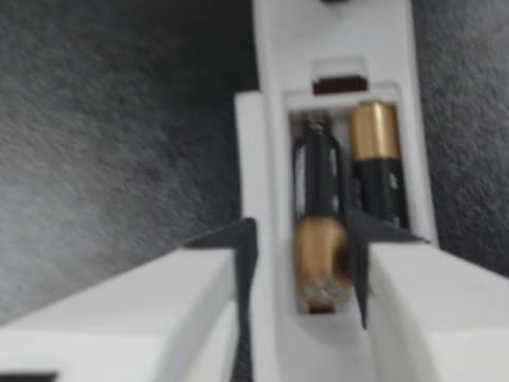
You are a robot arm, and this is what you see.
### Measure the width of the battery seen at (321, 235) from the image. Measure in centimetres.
Probably around 1.3 centimetres.

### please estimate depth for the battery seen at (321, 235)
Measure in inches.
Around 6.6 inches.

